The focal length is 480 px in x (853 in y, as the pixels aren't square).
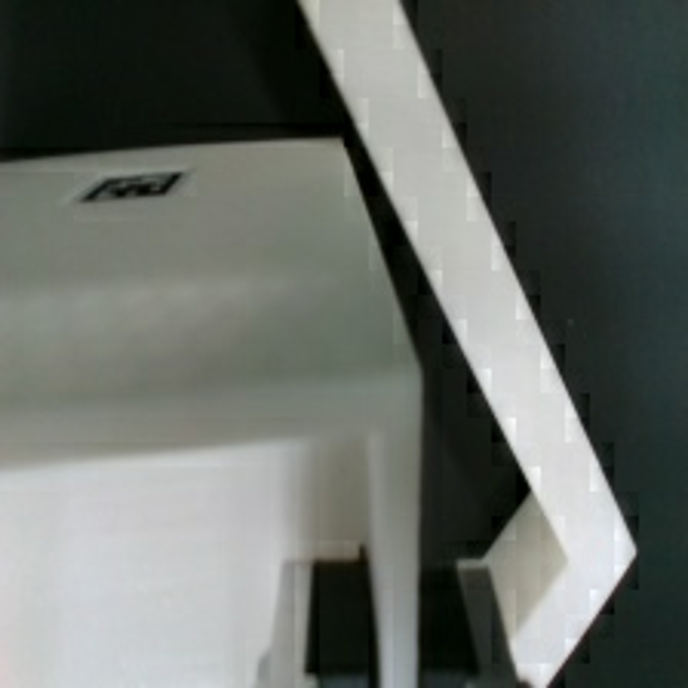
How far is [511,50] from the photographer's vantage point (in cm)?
17.0

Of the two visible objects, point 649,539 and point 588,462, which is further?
point 649,539

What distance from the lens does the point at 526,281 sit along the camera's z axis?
0.186 m

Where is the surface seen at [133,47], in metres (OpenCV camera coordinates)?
(-0.070, -0.053, 0.158)

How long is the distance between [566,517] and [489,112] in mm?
85

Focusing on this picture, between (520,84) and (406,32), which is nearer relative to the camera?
(406,32)

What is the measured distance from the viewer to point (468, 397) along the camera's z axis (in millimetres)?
194

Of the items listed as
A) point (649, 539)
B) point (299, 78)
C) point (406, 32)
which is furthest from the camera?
point (649, 539)

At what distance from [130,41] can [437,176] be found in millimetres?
101

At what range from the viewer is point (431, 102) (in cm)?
14.1

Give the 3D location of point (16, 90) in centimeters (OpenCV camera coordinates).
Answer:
(-10.7, -4.5, 15.7)

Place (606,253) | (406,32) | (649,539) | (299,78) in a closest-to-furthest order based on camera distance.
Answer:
(406,32) → (299,78) → (606,253) → (649,539)

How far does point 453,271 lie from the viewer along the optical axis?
151 mm

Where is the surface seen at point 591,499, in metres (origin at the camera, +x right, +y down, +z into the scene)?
(0.085, 0.032, 0.171)

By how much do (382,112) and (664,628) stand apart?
19.5cm

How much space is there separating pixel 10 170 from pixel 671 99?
0.747 feet

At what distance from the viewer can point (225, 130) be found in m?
0.166

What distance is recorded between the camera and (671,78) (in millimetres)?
177

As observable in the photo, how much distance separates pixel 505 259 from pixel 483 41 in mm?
47

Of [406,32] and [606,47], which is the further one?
[606,47]

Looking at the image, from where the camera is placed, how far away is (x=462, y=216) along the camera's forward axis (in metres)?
0.148

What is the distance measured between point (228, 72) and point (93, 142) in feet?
0.153

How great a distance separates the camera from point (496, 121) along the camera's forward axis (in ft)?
0.569
